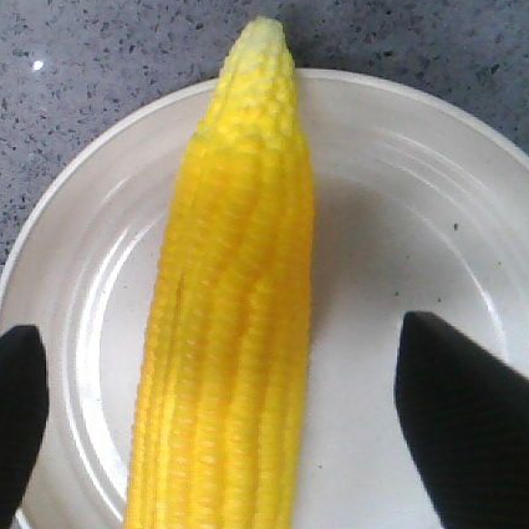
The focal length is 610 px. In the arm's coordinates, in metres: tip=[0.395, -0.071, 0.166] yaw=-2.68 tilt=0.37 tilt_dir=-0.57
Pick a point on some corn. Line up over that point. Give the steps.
Corn: pixel (219, 407)
Spot straight below the gripper: (246, 314)
Offset right in the image ≈ -0.006 m
Offset up in the image ≈ -0.024 m
Image right, in the arm's axes = (cos(yaw), sin(yaw)) = (cos(-2.68), sin(-2.68)) = (-0.895, -0.445)
Image up, in the arm's axes = (-sin(yaw), cos(yaw)) = (0.445, -0.895)
Move = offset right × image right + offset up × image up = -0.006 × (-0.895, -0.445) + (-0.024) × (0.445, -0.895) = (-0.005, 0.024) m
Goal = tip + move = (0.395, -0.071) + (-0.005, 0.024) = (0.390, -0.047) m
Distance to move = √((-0.005)² + 0.024²) = 0.025 m
Lined up already (within 0.02 m)? 0.025 ≥ 0.02, so no
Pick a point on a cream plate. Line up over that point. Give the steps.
Cream plate: pixel (441, 220)
Spot straight below the gripper: (246, 314)
Offset right in the image ≈ 0.055 m
Offset up in the image ≈ 0.022 m
Image right, in the arm's axes = (cos(yaw), sin(yaw)) = (cos(-2.68), sin(-2.68)) = (-0.895, -0.445)
Image up, in the arm's axes = (-sin(yaw), cos(yaw)) = (0.445, -0.895)
Move = offset right × image right + offset up × image up = 0.055 × (-0.895, -0.445) + 0.022 × (0.445, -0.895) = (-0.039, -0.044) m
Goal = tip + move = (0.395, -0.071) + (-0.039, -0.044) = (0.356, -0.115) m
Distance to move = √((-0.039)² + (-0.044)²) = 0.059 m
Lined up already (within 0.02 m)? 0.059 ≥ 0.02, so no
